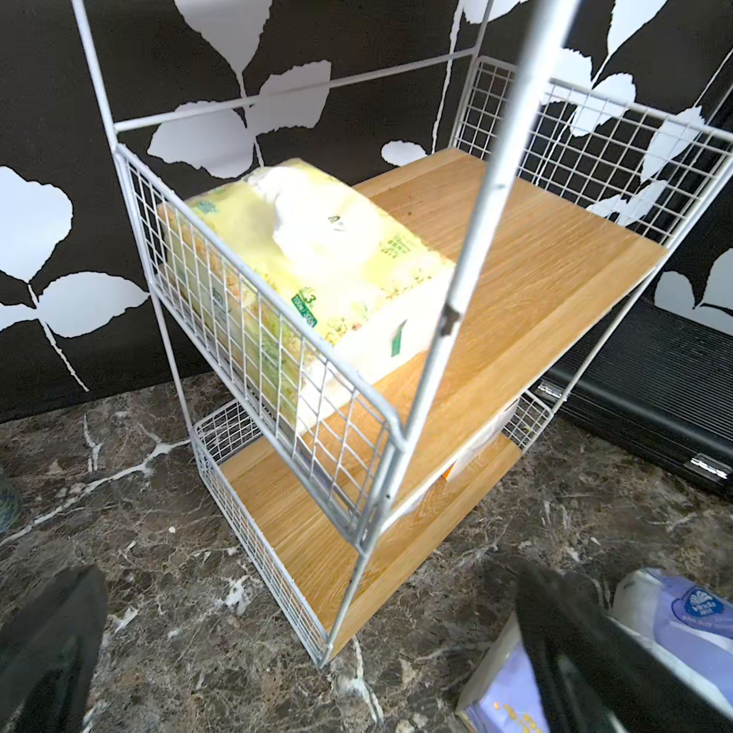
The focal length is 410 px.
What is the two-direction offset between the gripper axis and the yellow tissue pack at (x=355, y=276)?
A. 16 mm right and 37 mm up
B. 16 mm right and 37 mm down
A. 16 mm right and 37 mm up
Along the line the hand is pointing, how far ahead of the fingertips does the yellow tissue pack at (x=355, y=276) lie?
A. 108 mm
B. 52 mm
A. 108 mm
